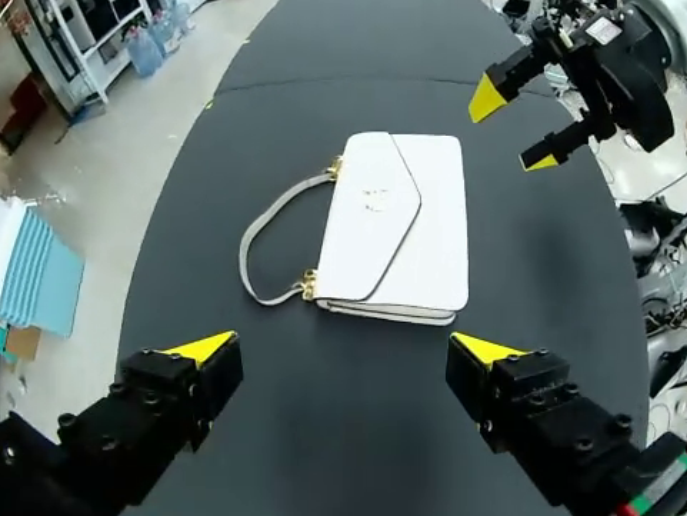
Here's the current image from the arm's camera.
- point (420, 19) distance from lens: 0.570 metres
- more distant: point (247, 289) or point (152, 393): point (247, 289)
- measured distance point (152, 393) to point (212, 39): 3.467 metres
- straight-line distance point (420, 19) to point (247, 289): 0.745 metres
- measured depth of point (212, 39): 2.315 metres
